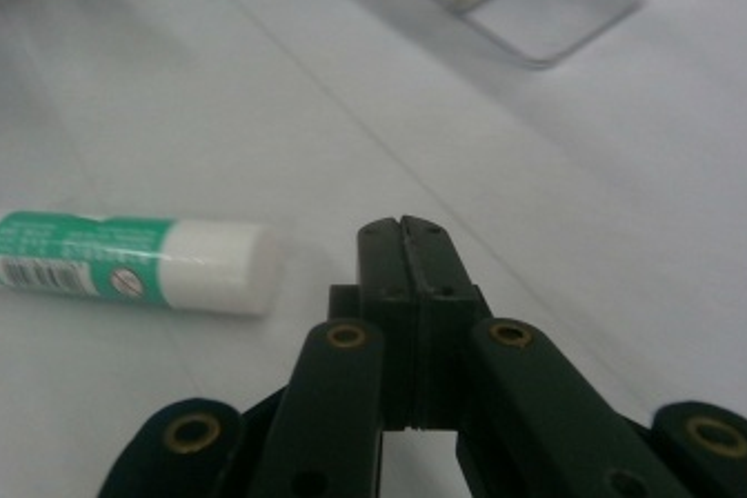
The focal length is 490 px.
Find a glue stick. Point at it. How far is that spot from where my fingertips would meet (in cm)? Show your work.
Where the fingertips would meet: pixel (393, 258), depth ≈ 11.2 cm
Glue stick: pixel (174, 263), depth ≈ 12.8 cm
Forward = object depth − fingertip depth = 12.8 − 11.2 = 1.6 cm
Right of the fingertips ≈ -5.7 cm
Down from the fingertips ≈ 0.2 cm
Distance = √(forward² + right² + down²) = √(1.6² + (-5.7)² + 0.2²) = 5.9 cm
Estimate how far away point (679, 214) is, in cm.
14.2
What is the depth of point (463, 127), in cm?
16.7
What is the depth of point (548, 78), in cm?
17.2
